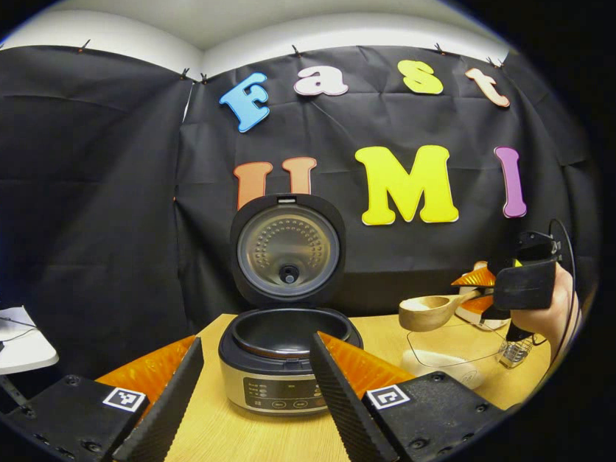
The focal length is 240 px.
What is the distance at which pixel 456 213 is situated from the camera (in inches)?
26.27

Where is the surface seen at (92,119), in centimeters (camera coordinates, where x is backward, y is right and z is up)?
(-47.3, -74.1, 49.3)

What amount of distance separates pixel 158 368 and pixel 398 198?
2.498ft

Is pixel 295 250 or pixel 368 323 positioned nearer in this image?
pixel 295 250

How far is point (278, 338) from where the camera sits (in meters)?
0.398

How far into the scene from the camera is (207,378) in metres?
0.353

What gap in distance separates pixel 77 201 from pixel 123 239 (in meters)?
0.237

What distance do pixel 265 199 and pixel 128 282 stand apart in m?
0.663

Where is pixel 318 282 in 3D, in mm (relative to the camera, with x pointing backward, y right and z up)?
(-463, 24, -118)

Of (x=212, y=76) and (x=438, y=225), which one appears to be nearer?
(x=438, y=225)

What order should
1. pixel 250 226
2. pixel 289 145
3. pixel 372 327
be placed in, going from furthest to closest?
pixel 289 145, pixel 372 327, pixel 250 226

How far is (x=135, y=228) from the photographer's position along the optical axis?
679 millimetres

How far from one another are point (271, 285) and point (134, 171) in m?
0.722

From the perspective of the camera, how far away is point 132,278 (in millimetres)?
648

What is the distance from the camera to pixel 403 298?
73.1cm

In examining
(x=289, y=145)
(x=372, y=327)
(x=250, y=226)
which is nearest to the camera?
(x=250, y=226)

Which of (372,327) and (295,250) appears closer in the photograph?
(295,250)

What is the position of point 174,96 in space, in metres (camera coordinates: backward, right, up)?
(-0.805, -0.588, 0.749)

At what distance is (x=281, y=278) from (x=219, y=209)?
51.1 centimetres

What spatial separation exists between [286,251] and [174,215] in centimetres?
63.3

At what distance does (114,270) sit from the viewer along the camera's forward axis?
1.937 feet

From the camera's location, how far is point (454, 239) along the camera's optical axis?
2.213 feet

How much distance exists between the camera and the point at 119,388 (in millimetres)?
47
